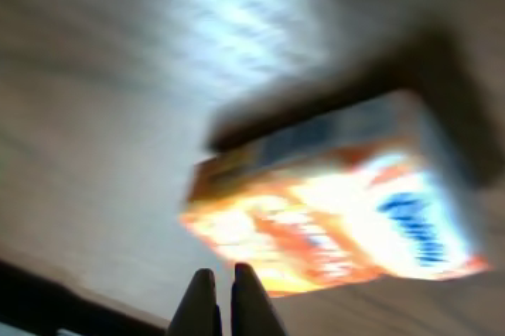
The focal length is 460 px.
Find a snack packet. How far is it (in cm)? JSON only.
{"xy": [334, 204], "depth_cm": 11.5}
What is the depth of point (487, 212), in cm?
14.4
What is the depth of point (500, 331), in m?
0.192
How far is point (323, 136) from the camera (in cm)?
11.7
